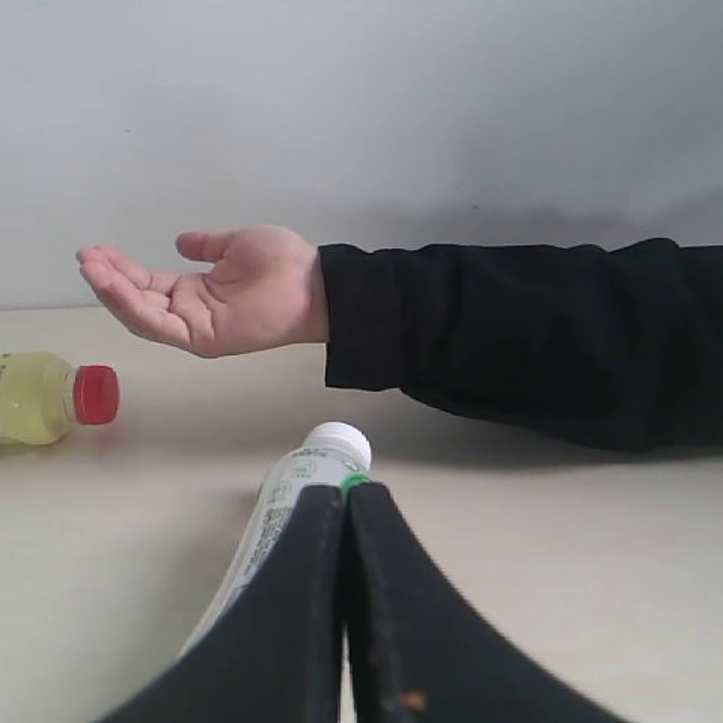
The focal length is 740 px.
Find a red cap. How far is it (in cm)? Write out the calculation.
Pixel: (98, 384)
Opposite edges: (97, 366), (97, 424)
Size in the image = 424 - 366 = 58 px
True size ~ 3.8 cm
Depth = focal length * true size / size in the image = 740 * 3.8 / 58 = 48.5 cm
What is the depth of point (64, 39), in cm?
60.5
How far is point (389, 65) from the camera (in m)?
0.605
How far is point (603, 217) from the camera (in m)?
0.666
